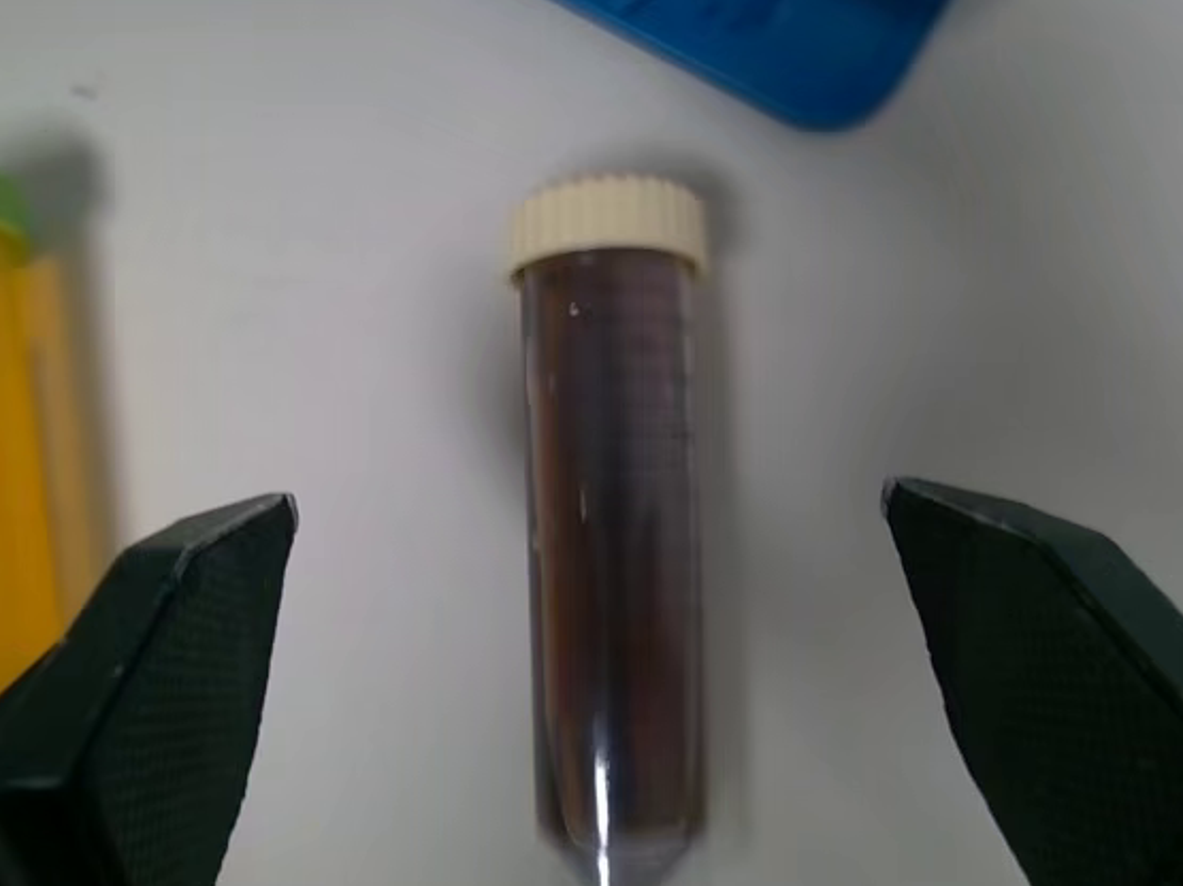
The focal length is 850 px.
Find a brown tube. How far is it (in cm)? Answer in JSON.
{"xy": [610, 546], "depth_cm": 12.6}
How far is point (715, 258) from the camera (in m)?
0.150
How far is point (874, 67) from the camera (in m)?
0.151
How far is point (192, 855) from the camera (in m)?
0.070
